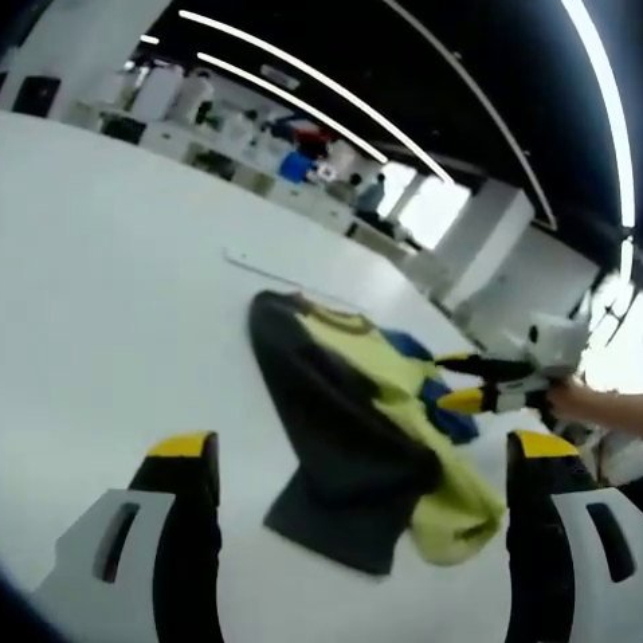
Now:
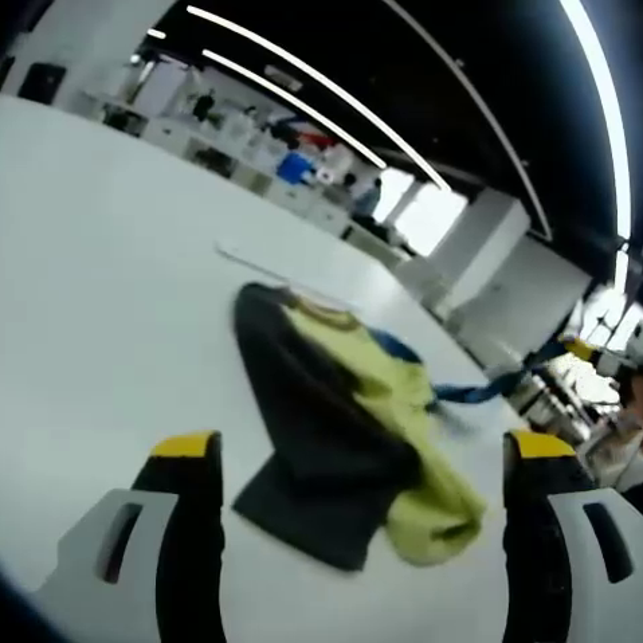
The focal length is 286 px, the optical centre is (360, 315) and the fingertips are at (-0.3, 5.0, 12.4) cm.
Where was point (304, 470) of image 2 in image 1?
[327, 481]
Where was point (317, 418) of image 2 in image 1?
[338, 427]
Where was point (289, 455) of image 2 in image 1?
[312, 467]
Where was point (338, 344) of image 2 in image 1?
[354, 349]
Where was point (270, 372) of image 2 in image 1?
[289, 383]
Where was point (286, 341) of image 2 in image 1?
[303, 350]
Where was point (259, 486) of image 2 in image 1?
[287, 500]
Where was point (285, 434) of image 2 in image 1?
[307, 446]
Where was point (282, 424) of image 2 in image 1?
[304, 436]
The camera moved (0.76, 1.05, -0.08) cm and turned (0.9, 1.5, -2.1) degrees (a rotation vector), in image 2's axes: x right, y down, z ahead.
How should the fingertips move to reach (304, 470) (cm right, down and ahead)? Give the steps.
Same point in image 1: (327, 481)
Lens distortion: too large to triangulate
Depth ≈ 16.9 cm
Right of the camera ≈ -3.8 cm
Down from the camera ≈ 10.4 cm
From the fingertips = (right, down, depth) - fingertips = (-3.8, 10.4, 16.9) - (-0.3, 5.0, 12.4) = (-3.5, 5.4, 4.5) cm
Between the fingers? no
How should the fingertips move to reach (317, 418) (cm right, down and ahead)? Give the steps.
Same point in image 1: (338, 427)
Lens distortion: too large to triangulate
Depth ≈ 20.7 cm
Right of the camera ≈ -3.3 cm
Down from the camera ≈ 7.9 cm
From the fingertips = (right, down, depth) - fingertips = (-3.3, 7.9, 20.7) - (-0.3, 5.0, 12.4) = (-3.0, 2.9, 8.3) cm
Between the fingers? no
